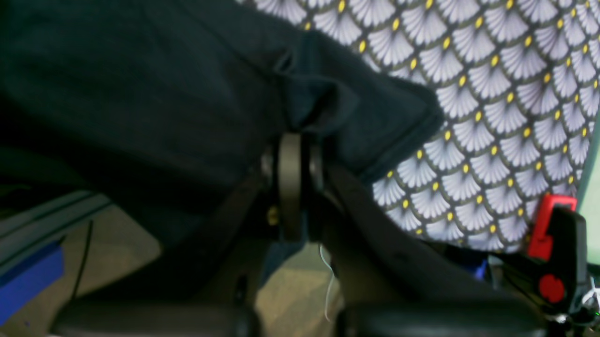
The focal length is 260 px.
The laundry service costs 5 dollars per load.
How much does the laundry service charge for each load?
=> 5 dollars
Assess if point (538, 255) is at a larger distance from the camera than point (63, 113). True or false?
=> true
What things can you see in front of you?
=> Dark cloth, patterned surface, gripper, cables, red and black object
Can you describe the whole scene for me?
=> A dark piece of cloth is bunched up over a surface with a repeating scalloped pattern in grey, white and yellow. The blurry dark gripper reaches in from the bottom and touches the cloth. A red and black object sits at the right, and some cables and a pale floor show near the bottom.
